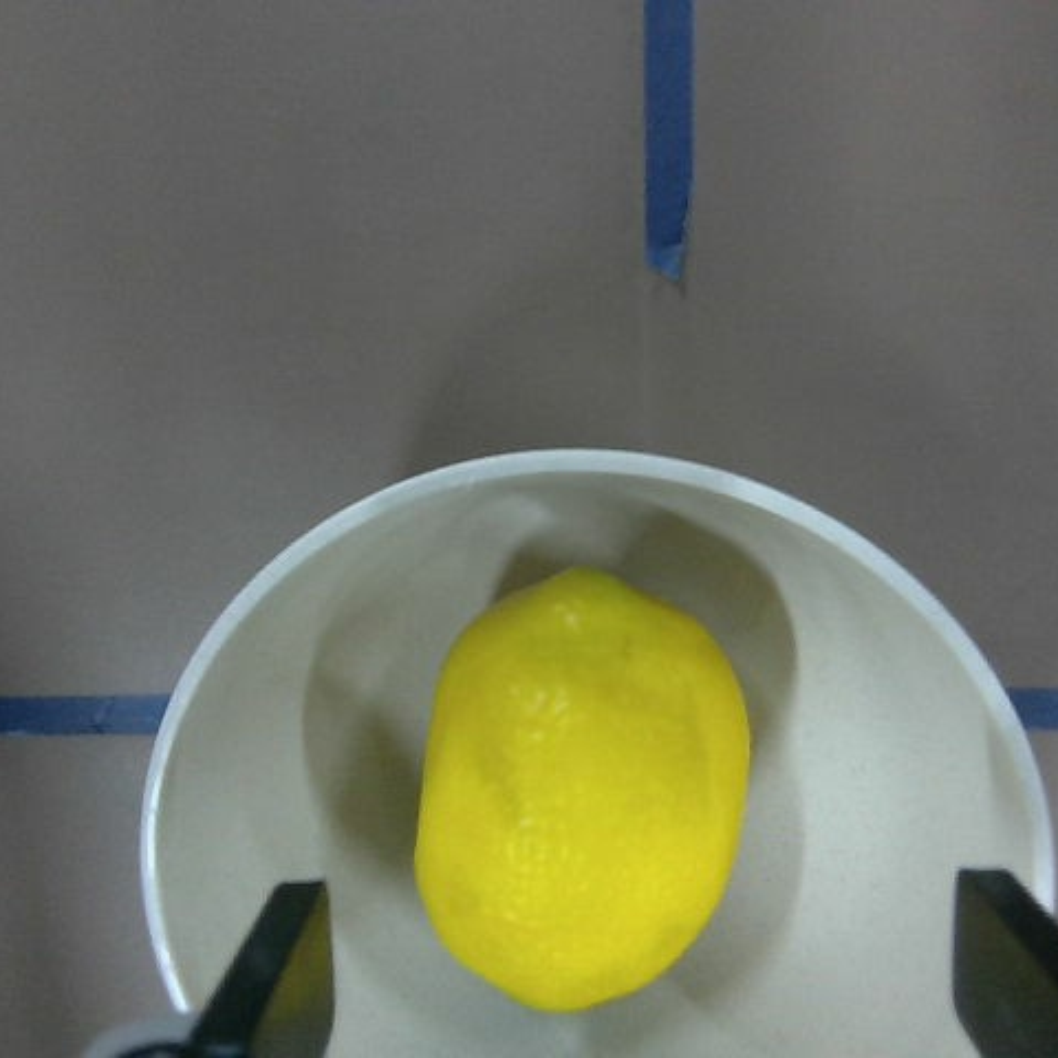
Estimate the camera's range to the lemon seen at (587, 754). In mm, please.
182 mm.

Estimate the real-world distance between the lemon seen at (587, 754) and the bowl seen at (895, 776). In mm, please.
66 mm.

distance from camera to the bowl seen at (895, 776) in mm?
203 mm.

What would you say the width of the lemon seen at (587, 754) is in mm?
62 mm.

